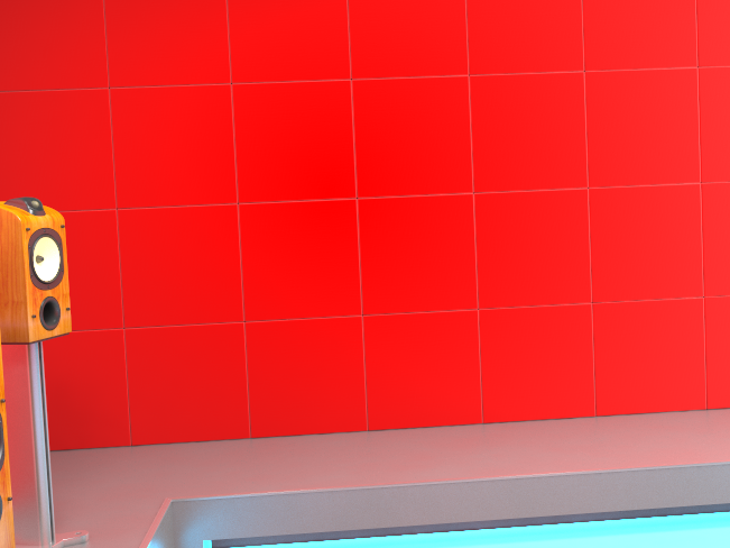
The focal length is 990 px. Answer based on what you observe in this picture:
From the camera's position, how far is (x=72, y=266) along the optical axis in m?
4.20

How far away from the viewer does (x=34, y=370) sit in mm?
2985

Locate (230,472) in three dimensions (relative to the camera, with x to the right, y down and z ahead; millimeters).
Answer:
(-504, 743, 3786)

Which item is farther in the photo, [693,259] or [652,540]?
[693,259]

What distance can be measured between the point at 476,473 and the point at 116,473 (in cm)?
138

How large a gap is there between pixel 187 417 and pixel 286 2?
1.79 metres

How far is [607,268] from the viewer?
428 centimetres

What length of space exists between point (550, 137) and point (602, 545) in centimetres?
170

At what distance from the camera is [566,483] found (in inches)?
139

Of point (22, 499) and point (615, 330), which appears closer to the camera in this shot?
point (22, 499)

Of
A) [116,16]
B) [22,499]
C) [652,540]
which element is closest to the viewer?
[22,499]

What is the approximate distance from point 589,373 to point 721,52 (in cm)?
151

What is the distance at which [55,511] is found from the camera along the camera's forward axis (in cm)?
343

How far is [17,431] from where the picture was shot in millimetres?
3014

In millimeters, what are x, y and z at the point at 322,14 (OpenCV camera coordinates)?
(-178, -1086, 4145)

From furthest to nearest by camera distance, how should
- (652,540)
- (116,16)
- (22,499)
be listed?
(116,16) > (652,540) > (22,499)

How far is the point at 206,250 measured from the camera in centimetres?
421

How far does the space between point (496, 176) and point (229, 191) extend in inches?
44.6

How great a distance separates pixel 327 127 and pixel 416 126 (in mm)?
374

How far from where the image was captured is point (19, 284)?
113 inches

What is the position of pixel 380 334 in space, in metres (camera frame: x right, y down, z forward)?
(0.07, 0.26, 4.26)

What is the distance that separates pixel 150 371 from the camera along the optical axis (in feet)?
13.9
